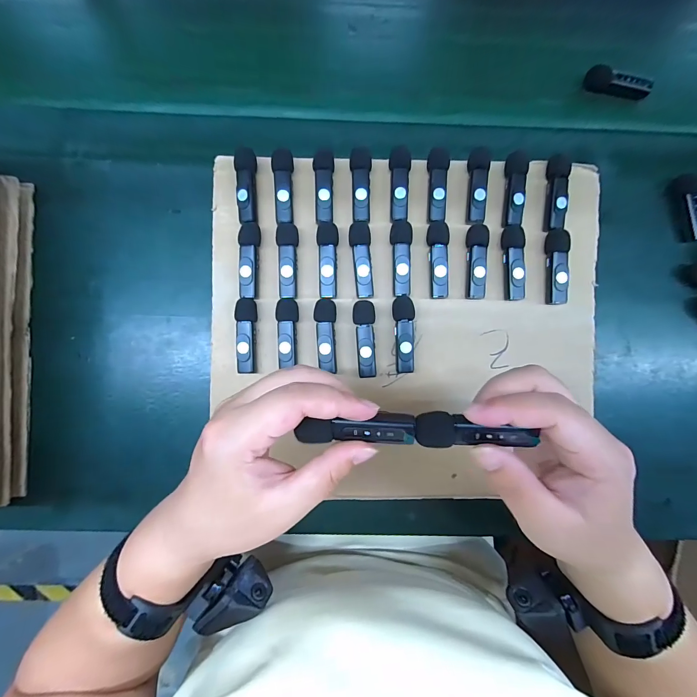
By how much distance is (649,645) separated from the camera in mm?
207

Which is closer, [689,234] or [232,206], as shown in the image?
[232,206]

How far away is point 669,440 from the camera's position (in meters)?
0.33

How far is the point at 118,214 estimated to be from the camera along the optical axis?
12.75 inches

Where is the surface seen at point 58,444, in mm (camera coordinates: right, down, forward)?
(-279, 92, 321)

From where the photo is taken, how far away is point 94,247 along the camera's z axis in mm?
321

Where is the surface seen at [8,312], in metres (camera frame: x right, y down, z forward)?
(-0.306, -0.032, 0.301)

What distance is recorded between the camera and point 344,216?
11.66 inches

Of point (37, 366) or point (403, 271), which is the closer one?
point (403, 271)

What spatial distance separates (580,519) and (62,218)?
0.47 metres

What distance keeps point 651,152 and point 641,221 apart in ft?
0.25

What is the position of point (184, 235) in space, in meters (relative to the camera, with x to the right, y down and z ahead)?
(-0.160, -0.110, 0.326)

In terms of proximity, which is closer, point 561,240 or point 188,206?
point 561,240

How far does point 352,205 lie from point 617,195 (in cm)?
27.0

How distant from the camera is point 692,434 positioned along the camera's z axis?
0.33 m

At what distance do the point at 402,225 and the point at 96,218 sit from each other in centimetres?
29.2

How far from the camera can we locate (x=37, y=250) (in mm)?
322

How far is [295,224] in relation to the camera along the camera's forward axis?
29.8 cm

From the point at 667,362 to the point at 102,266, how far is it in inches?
22.02

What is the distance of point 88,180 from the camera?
0.32 m
